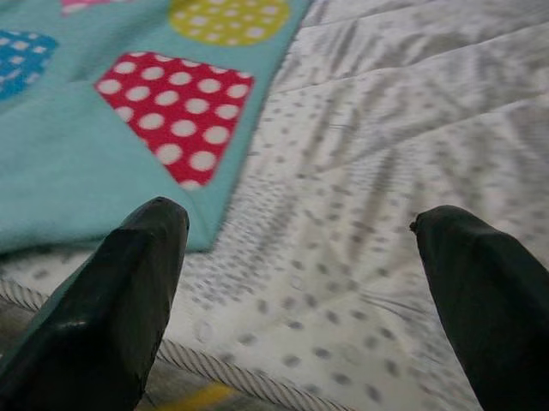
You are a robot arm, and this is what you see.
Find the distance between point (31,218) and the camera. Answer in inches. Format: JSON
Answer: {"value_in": 6.0}
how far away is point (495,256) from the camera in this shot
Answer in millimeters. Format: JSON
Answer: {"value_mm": 68}
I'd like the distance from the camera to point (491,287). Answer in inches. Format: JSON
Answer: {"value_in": 2.6}
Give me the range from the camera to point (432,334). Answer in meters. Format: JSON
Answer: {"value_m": 0.141}
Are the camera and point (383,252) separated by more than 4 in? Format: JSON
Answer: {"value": true}
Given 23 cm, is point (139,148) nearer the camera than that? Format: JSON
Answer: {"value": true}
